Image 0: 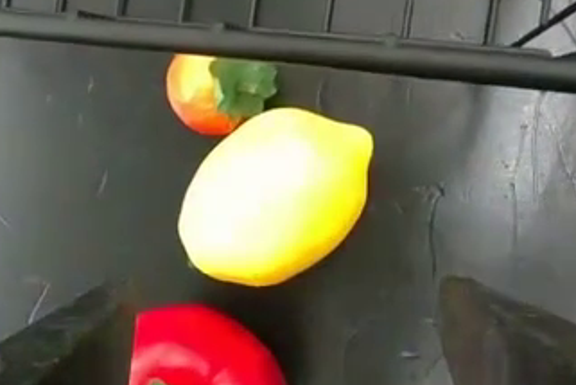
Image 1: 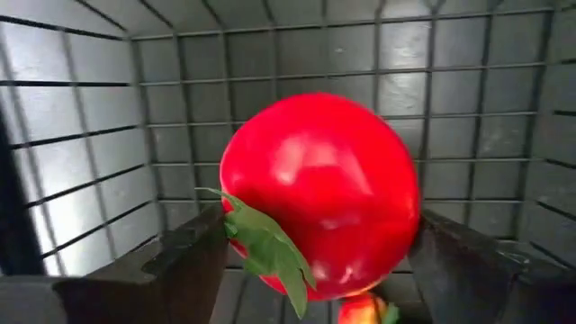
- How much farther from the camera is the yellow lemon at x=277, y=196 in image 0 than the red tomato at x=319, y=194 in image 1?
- 0.097 metres
